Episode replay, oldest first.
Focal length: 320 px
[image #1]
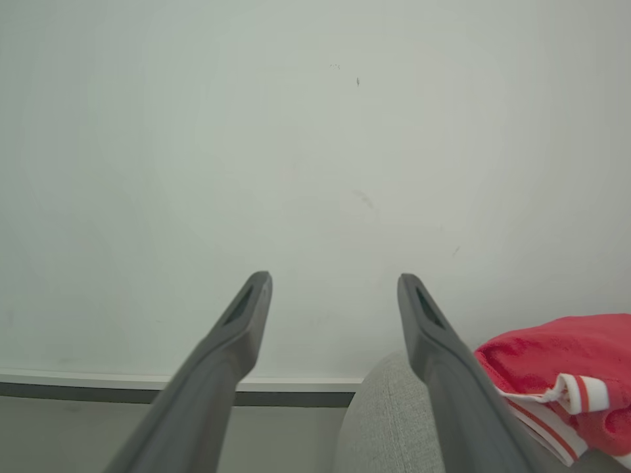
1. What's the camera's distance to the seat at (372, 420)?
about 0.263 m
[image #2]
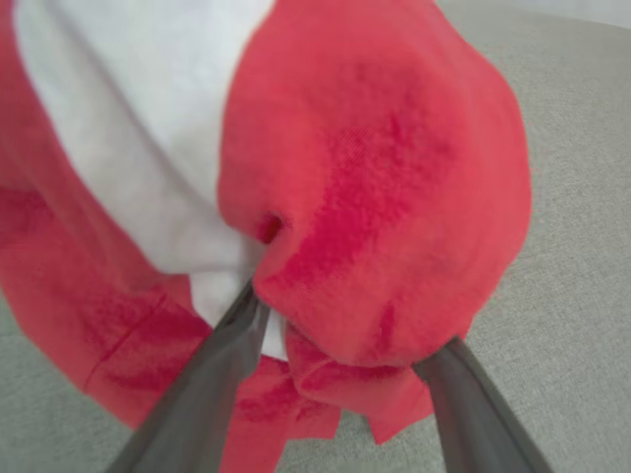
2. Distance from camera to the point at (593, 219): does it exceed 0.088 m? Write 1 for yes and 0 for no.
1
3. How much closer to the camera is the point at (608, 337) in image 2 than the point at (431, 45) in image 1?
0.282 m
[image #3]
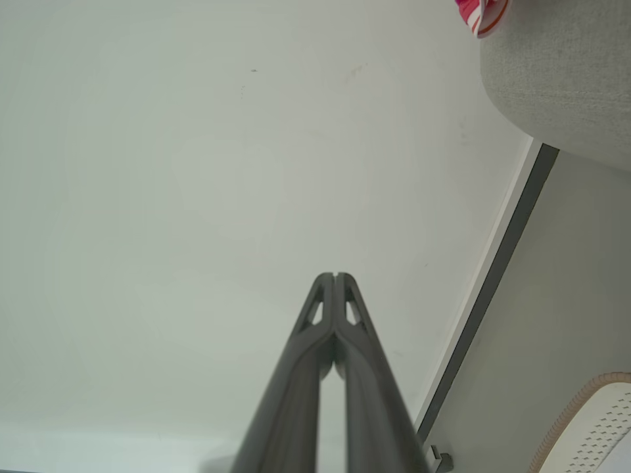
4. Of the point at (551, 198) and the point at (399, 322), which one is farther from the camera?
the point at (399, 322)
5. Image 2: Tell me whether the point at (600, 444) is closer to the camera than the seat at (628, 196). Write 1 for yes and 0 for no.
1
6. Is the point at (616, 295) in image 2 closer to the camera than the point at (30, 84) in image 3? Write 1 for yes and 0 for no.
1
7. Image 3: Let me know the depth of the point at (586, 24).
about 0.185 m
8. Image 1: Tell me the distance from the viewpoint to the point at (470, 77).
about 0.430 m
